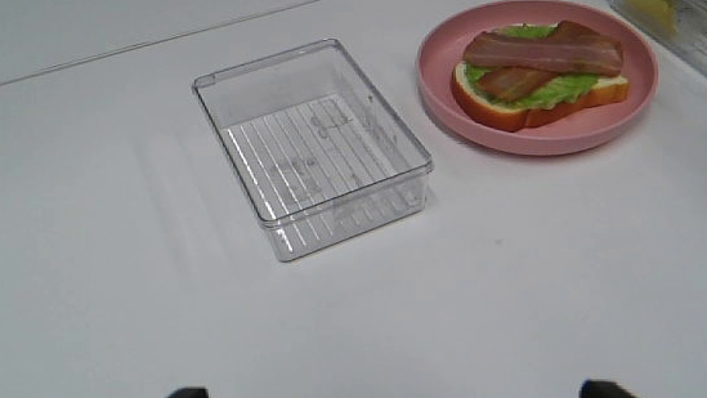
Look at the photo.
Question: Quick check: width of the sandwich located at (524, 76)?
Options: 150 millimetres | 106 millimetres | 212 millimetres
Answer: 150 millimetres

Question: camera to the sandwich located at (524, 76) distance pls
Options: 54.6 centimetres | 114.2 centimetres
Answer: 54.6 centimetres

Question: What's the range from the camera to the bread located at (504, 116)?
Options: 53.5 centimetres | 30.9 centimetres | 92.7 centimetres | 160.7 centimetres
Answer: 53.5 centimetres

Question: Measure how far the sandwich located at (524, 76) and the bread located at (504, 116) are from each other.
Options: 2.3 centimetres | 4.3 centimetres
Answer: 4.3 centimetres

